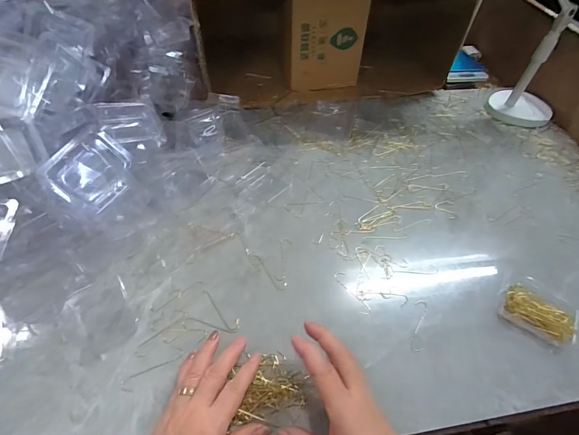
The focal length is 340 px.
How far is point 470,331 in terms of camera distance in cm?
40.2

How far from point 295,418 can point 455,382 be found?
17.5 centimetres

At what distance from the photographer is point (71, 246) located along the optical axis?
0.444 meters

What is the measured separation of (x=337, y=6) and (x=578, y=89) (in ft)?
1.737

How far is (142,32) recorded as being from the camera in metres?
0.576

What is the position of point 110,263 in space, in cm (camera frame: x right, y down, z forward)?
(-23.0, 5.9, 44.2)

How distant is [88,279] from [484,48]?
105.6 cm

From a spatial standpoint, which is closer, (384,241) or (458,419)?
(458,419)

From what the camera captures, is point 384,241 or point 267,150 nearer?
point 384,241

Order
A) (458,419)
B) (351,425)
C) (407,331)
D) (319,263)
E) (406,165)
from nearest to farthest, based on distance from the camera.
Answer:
(351,425), (458,419), (407,331), (319,263), (406,165)

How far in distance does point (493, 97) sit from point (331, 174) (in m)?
0.455

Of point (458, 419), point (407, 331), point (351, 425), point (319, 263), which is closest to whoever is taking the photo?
point (351, 425)

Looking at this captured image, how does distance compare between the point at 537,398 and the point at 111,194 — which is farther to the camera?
the point at 111,194

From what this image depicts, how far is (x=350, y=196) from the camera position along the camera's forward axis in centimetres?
53.3

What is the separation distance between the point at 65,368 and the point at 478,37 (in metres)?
1.135

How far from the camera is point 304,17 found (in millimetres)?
611

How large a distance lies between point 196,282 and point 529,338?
40.4 cm

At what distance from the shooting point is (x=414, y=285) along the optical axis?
0.434 meters

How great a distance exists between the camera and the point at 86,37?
0.530 m

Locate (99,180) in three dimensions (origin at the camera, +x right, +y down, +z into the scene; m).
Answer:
(-0.260, -0.050, 0.470)

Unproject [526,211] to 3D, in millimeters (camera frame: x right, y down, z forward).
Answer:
(373, -9, 525)

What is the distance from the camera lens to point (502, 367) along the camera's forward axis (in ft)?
1.239

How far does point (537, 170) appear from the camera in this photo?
0.601 metres
